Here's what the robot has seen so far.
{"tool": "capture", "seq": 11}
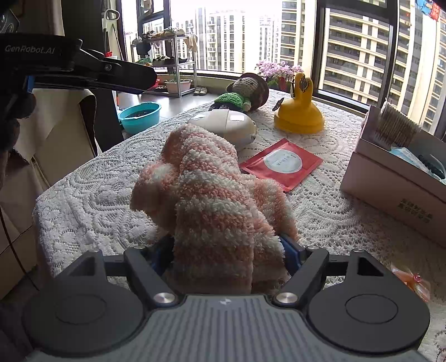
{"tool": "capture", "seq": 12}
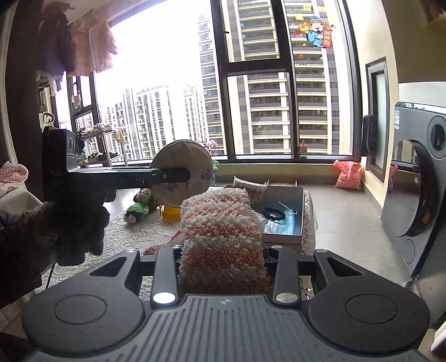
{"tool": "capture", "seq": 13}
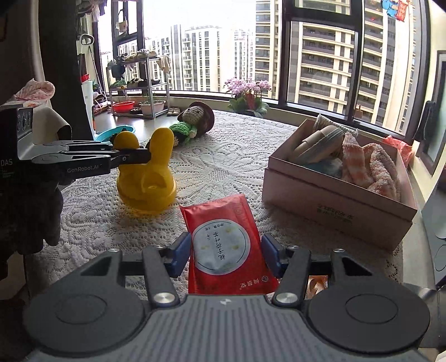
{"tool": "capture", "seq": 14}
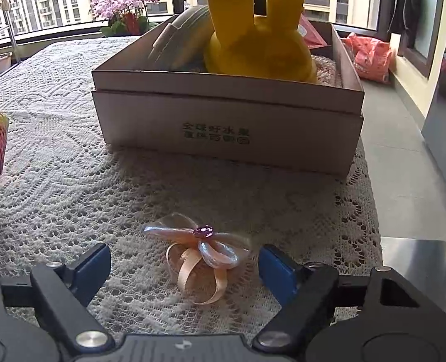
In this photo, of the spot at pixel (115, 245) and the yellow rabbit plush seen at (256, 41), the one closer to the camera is the spot at pixel (115, 245).
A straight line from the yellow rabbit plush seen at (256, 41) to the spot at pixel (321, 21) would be 6.5 inches long.
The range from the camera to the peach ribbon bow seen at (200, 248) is 6.2 inches.
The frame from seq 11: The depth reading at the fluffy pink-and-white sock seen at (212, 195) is 4.2 inches.
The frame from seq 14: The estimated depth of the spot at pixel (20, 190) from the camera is 8.2 inches.
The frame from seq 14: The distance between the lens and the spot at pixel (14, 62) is 79.1 inches.
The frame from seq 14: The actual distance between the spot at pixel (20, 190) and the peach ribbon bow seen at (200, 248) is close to 6.4 inches.
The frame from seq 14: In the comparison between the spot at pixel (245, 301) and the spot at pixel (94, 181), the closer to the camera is the spot at pixel (245, 301).
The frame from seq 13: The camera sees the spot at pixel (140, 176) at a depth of 9.3 inches.
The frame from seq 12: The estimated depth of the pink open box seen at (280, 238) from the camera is 12.3 inches.
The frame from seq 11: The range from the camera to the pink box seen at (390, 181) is 6.5 inches.
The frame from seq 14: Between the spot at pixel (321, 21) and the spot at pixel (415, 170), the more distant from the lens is the spot at pixel (415, 170).
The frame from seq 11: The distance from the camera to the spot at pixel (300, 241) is 6.7 inches.
